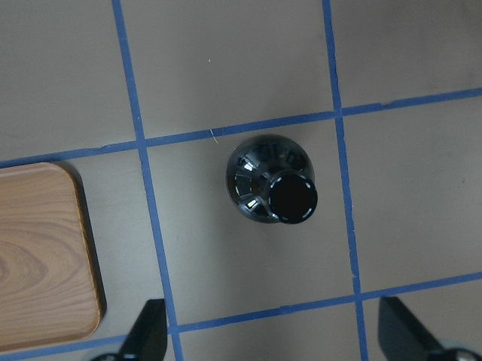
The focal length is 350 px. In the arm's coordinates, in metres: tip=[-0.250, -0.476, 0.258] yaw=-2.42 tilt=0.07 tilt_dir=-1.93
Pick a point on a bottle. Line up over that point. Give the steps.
Bottle: pixel (282, 195)
Going straight down, the gripper lands at: (240, 210)
Error right in the picture ≈ 0.011 m
Error up in the picture ≈ 0.047 m
Picture right, in the arm's axes = (cos(yaw), sin(yaw)) = (cos(-2.42), sin(-2.42)) = (-0.751, -0.661)
Picture up, in the arm's axes = (-sin(yaw), cos(yaw)) = (0.661, -0.751)
Move = error right * picture right + error up * picture up = 0.011 * (-0.751, -0.661) + 0.047 * (0.661, -0.751) = (0.023, -0.043) m
Target = tip + move = (-0.250, -0.476) + (0.023, -0.043) = (-0.227, -0.519) m
Length of the move = sqrt(0.023^2 + (-0.043)^2) = 0.049 m
Lined up already (within 0.02 m)? 0.049 >= 0.02, so no
